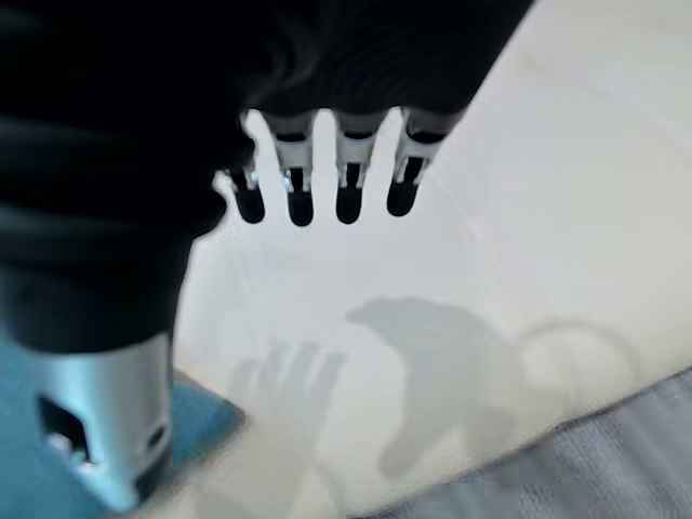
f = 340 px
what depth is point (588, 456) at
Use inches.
Around 7.6 in
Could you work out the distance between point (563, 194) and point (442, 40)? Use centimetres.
Around 25.0 cm
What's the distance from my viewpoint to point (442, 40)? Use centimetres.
Around 6.1 cm
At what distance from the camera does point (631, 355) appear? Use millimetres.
Around 210 mm
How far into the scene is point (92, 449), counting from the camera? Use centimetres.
Around 6.7 cm
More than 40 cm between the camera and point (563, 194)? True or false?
False
